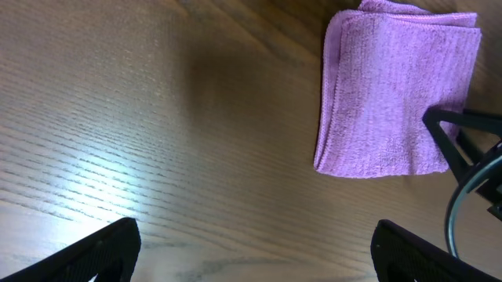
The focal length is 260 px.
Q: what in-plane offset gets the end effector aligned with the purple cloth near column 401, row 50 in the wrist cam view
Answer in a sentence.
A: Getting the TCP in line with the purple cloth takes 14.3 cm right and 4.4 cm up.
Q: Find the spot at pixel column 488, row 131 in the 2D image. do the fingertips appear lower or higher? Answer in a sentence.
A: The fingertips are lower in the 2D image.
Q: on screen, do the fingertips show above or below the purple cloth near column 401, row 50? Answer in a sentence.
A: In the shot, the fingertips are below the purple cloth near column 401, row 50.
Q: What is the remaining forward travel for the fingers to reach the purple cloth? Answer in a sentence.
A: Looking down the gripper's axis, the fingertips are behind the purple cloth by 18.5 cm.
